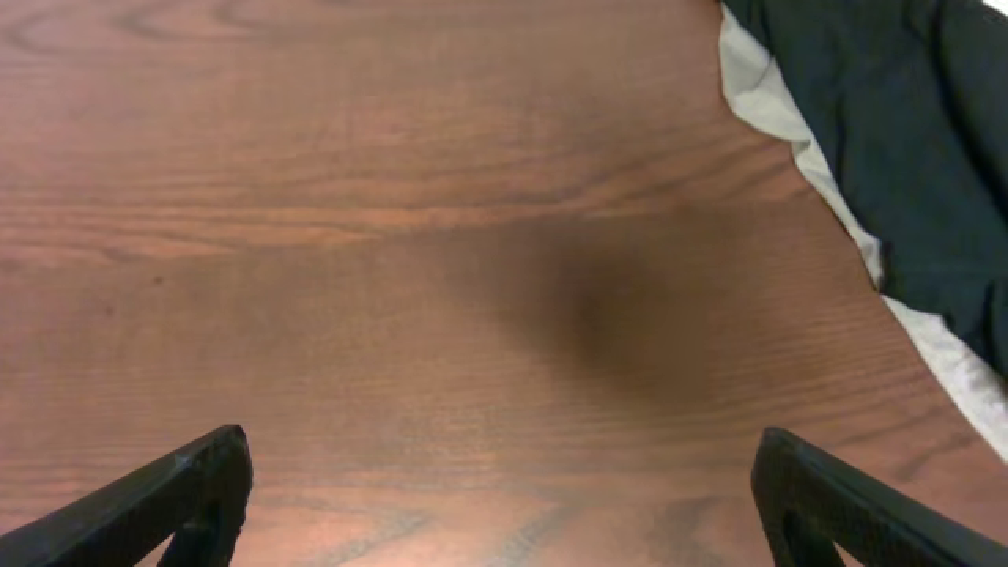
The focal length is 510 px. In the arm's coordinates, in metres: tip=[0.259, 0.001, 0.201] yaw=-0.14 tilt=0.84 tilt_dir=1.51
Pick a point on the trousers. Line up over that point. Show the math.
Trousers: at (898, 126)
Going straight down, the gripper lands at: (534, 490)
Error right in the picture ≈ 0.236 m
Error up in the picture ≈ 0.215 m
Picture right, in the arm's axes = (cos(yaw), sin(yaw)) = (cos(-0.14), sin(-0.14)) = (0.990, -0.140)
Picture up, in the arm's axes = (-sin(yaw), cos(yaw)) = (0.140, 0.990)
Move = error right · picture right + error up · picture up = 0.236 · (0.990, -0.140) + 0.215 · (0.140, 0.990) = (0.264, 0.180) m
Goal = tip + move = (0.259, 0.001) + (0.264, 0.180) = (0.523, 0.181) m
Length of the move = √(0.264² + 0.180²) = 0.320 m
Lined up before the move (within 0.02 m)? 0.320 ≥ 0.02, so no
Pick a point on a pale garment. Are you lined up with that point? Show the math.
Pale garment: at (772, 95)
Going straight down, the gripper lands at: (534, 490)
Error right in the picture ≈ 0.171 m
Error up in the picture ≈ 0.256 m
Picture right, in the arm's axes = (cos(yaw), sin(yaw)) = (cos(-0.14), sin(-0.14)) = (0.990, -0.140)
Picture up, in the arm's axes = (-sin(yaw), cos(yaw)) = (0.140, 0.990)
Move = error right · picture right + error up · picture up = 0.171 · (0.990, -0.140) + 0.256 · (0.140, 0.990) = (0.205, 0.229) m
Goal = tip + move = (0.259, 0.001) + (0.205, 0.229) = (0.464, 0.230) m
Length of the move = √(0.205² + 0.229²) = 0.307 m
Lined up (within 0.02 m)? 0.307 ≥ 0.02, so no
